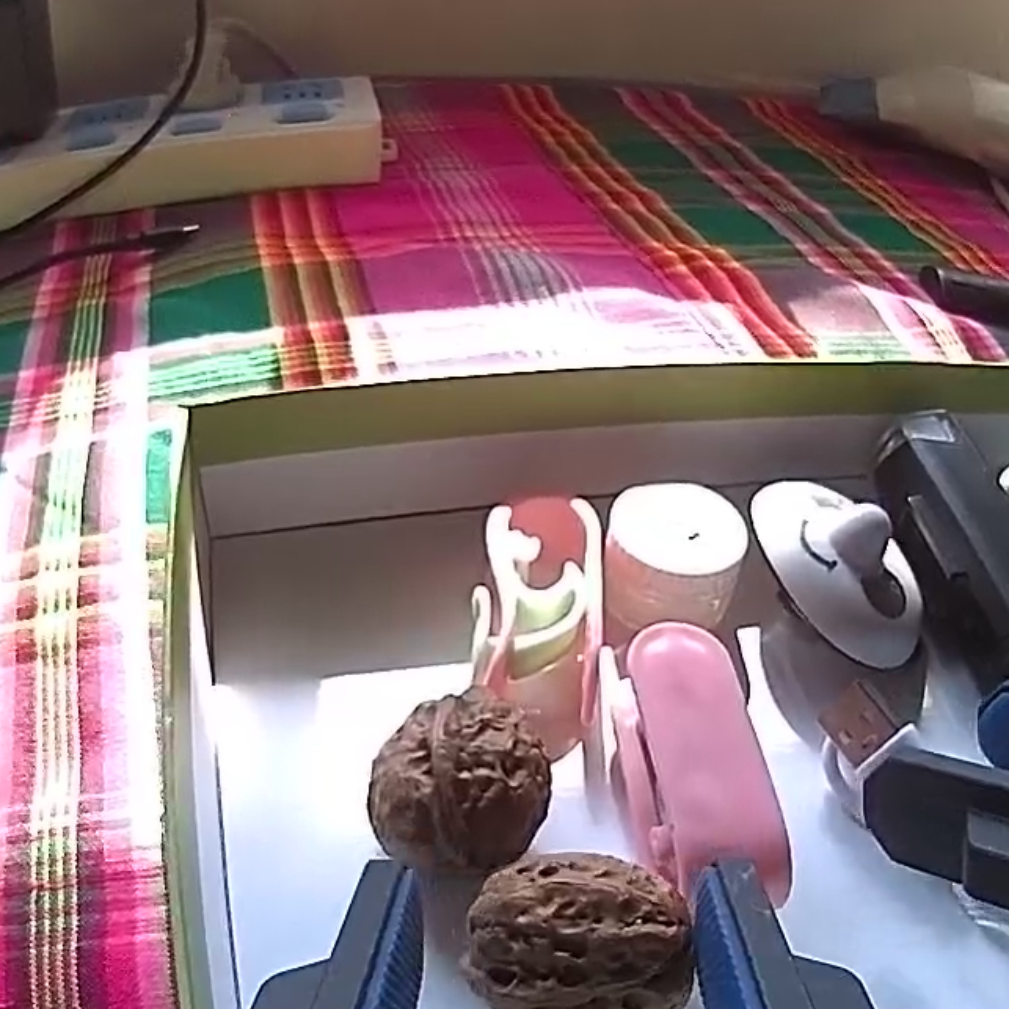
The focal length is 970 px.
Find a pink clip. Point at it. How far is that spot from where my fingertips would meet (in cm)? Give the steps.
Where the fingertips would meet: pixel (554, 893), depth: about 13.1 cm
Pink clip: pixel (692, 766), depth: about 14.3 cm
Forward = object depth - fingertip depth = 14.3 - 13.1 = 1.2 cm
Right of the fingertips: about 2.1 cm
Down from the fingertips: about -1.6 cm
Total distance = sqrt(forward^2 + right^2 + down^2) = sqrt(1.2^2 + 2.1^2 + (-1.6)^2) = 2.9 cm
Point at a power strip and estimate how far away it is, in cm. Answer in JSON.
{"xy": [308, 129], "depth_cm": 31.5}
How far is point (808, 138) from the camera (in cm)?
44.7
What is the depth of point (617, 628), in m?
0.19
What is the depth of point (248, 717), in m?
0.17
